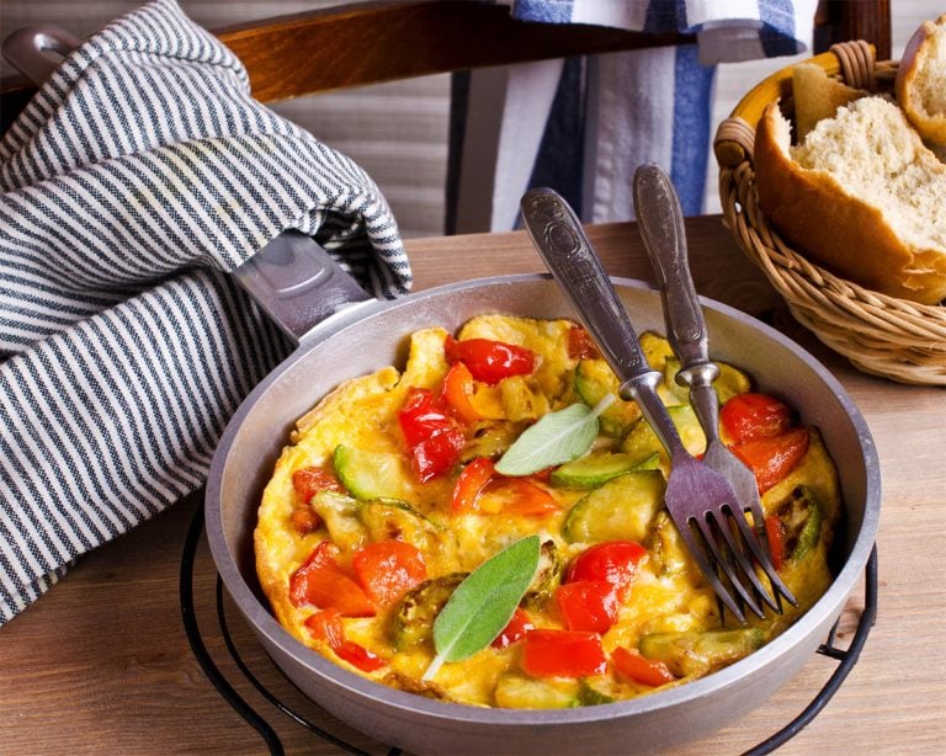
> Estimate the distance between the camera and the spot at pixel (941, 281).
68.9cm
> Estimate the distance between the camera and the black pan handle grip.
68.5cm
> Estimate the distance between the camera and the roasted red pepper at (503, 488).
64.2cm
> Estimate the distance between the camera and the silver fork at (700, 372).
64.5cm
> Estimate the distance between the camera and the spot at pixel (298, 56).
89.7cm
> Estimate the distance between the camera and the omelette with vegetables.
62.6cm
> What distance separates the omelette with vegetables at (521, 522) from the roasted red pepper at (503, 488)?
2.1cm
